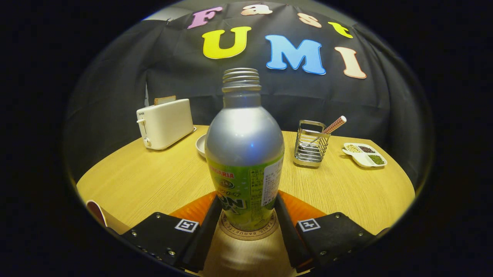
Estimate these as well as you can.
> Of the green label near 245,184 and the white toaster near 165,123, which sits deeper in the scene?
Of the green label near 245,184 and the white toaster near 165,123, the one farther from the camera is the white toaster.
> I need the width of the bottle near 243,137. Answer in inches.
Width-wise, the bottle near 243,137 comes in at 2.1 inches.
> Which would the camera see as farther away: the small white dish near 201,141 or the bottle near 243,137?
From the camera's viewpoint, the farther of the small white dish near 201,141 and the bottle near 243,137 is the small white dish.
